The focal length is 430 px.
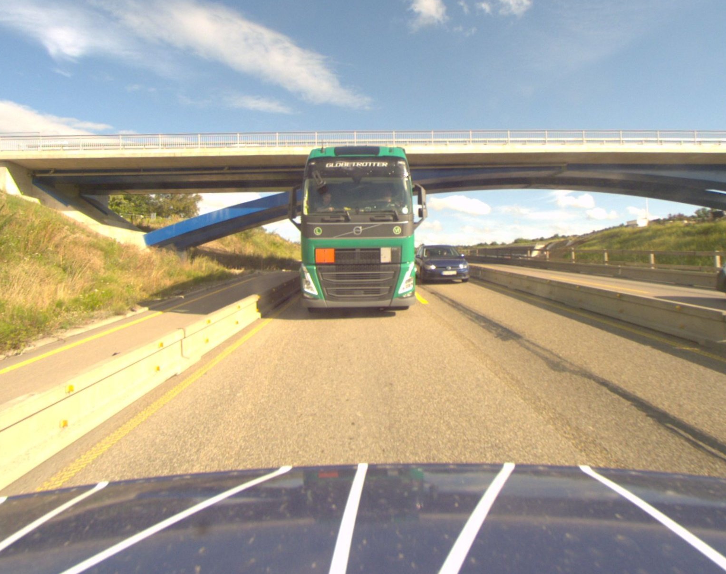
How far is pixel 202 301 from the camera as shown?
1380cm

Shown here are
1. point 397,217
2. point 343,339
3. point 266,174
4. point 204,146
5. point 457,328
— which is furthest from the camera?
point 266,174

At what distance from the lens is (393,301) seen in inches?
368

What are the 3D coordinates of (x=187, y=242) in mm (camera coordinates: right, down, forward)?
(-14029, -3583, 34326)

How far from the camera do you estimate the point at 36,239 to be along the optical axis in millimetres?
14571

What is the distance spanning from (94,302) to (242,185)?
24900mm

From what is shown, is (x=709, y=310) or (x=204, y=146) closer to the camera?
(x=709, y=310)

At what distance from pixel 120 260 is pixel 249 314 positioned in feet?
42.5

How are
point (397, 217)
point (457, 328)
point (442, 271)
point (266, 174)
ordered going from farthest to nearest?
point (266, 174) → point (442, 271) → point (397, 217) → point (457, 328)

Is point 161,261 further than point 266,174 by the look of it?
No

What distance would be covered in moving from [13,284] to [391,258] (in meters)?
10.5

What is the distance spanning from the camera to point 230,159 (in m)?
27.4

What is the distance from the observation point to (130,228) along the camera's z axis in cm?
3414

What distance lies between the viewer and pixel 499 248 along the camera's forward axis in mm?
38987

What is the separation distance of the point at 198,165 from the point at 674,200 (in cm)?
3922

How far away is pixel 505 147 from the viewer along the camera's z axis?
27.0 m

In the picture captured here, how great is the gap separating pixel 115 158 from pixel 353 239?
79.3ft

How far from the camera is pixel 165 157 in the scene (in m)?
26.5

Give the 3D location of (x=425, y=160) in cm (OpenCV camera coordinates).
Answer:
(419, -850, 2829)

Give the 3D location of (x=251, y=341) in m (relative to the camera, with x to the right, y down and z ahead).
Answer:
(-1.99, 0.94, 7.83)

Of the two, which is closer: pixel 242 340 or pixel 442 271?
pixel 242 340

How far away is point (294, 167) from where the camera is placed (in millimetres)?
29251

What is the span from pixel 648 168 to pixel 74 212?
3984 cm
